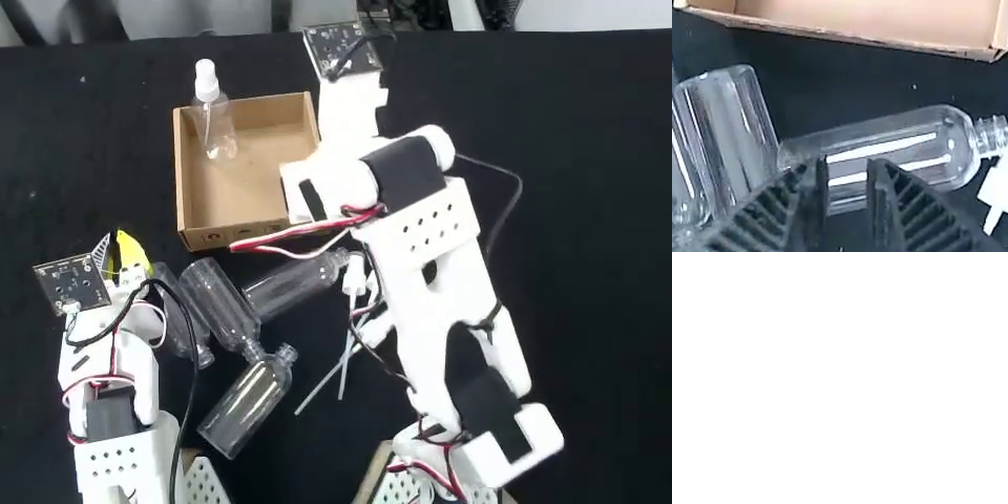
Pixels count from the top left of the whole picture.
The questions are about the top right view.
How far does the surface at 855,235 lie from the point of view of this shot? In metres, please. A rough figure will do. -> 0.30 metres, roughly.
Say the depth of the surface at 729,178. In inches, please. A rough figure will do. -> Approximately 12 inches.
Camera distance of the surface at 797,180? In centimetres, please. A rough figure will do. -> I'd estimate 12 centimetres.
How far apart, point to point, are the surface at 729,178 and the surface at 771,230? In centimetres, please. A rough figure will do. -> Around 19 centimetres, point to point.
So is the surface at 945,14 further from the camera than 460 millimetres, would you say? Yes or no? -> No.
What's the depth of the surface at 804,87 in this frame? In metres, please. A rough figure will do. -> Its depth is about 0.31 metres.
